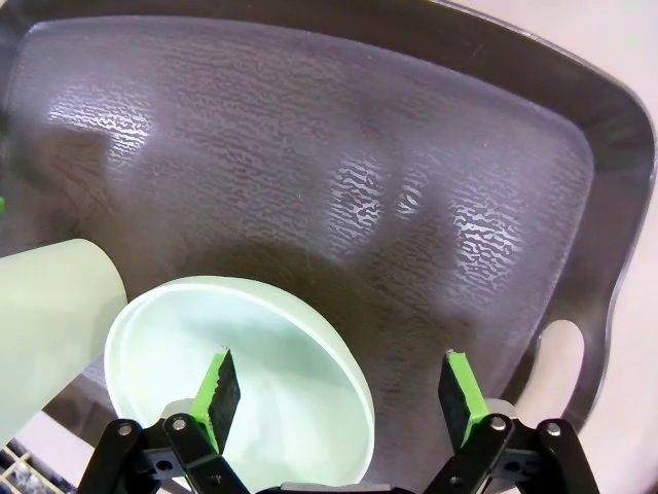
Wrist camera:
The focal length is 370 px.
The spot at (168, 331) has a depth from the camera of 6 in.
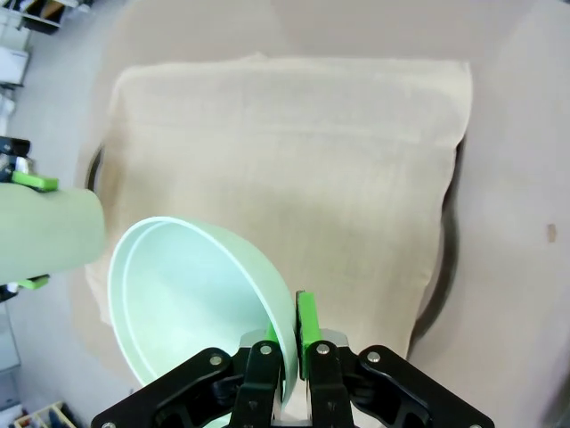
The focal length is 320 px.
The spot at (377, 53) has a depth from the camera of 10 in.
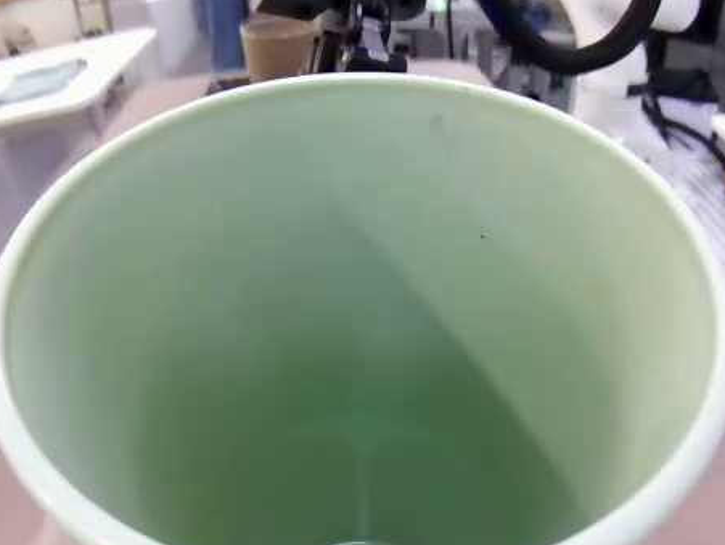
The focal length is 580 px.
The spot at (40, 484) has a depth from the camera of 2 in.
